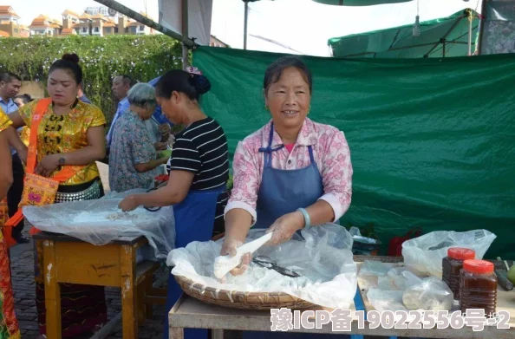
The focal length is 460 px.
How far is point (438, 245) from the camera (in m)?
1.85
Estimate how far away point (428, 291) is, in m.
1.45
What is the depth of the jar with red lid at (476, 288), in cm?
139.0
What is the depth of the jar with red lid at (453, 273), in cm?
157.7
